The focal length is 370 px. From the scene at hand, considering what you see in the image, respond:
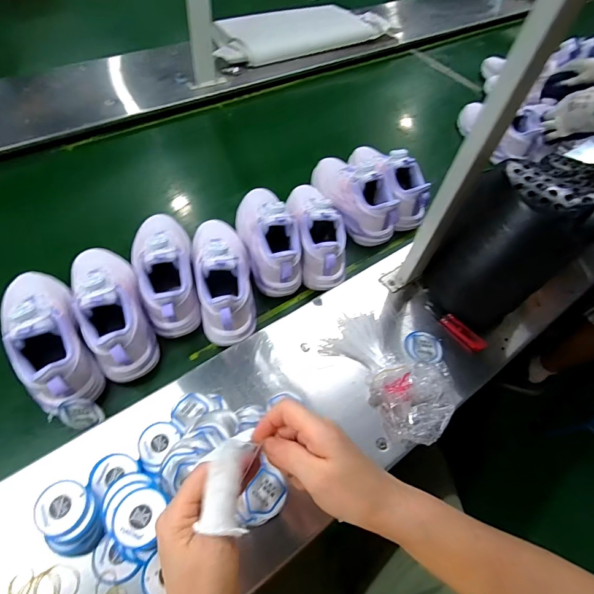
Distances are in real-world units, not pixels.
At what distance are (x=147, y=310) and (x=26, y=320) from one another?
137 millimetres

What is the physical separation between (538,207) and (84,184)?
76.2cm

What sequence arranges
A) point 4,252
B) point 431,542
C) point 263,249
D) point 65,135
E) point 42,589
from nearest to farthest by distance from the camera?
point 431,542, point 42,589, point 263,249, point 4,252, point 65,135

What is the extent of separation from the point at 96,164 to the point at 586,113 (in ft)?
3.217

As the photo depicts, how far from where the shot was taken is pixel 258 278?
570 millimetres

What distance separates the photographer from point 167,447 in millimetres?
416

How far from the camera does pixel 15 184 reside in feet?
2.218

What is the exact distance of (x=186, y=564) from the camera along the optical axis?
243 mm

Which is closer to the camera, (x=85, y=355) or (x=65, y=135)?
(x=85, y=355)

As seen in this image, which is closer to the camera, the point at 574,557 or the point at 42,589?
the point at 42,589

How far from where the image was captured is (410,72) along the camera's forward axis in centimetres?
107.6

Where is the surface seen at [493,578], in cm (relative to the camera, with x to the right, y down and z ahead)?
(14.4, 20.7, 27.1)

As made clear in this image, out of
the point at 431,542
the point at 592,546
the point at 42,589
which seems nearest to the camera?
the point at 431,542

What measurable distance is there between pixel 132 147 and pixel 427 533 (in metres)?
0.803

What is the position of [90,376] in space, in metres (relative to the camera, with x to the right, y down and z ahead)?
(-0.251, 0.097, 0.448)

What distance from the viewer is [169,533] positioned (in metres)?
0.254

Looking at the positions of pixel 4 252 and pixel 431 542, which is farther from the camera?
pixel 4 252

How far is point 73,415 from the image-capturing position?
43.7cm

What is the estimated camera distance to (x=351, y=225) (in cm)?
65.0

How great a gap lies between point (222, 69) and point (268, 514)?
907 mm

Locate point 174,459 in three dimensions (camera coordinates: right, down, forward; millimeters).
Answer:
(-133, 176, 399)

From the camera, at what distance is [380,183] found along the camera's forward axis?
2.052 ft

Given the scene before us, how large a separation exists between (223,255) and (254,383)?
0.572ft
